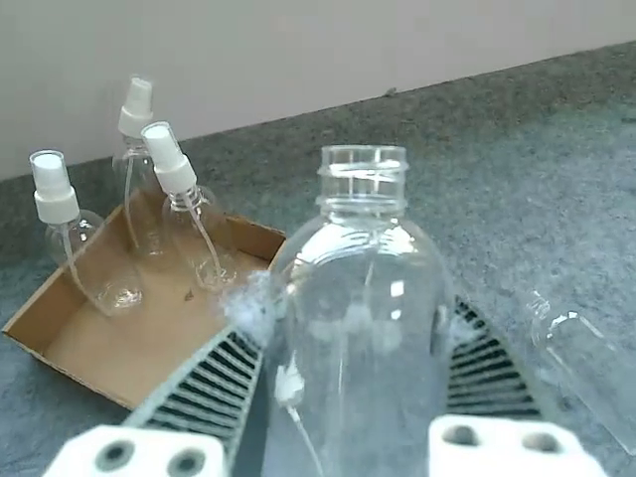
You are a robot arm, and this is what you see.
From the camera's point of view, which is nearer: the slim bottle at pixel <586, 359> or pixel <182, 81>?
=> The slim bottle at pixel <586, 359>.
Is distance camera to the box at pixel <90, 348> smaller than 50 cm?
=> Yes.
How far away does pixel <205, 294> sit from the point where this was shot?
=> 36.7 cm.
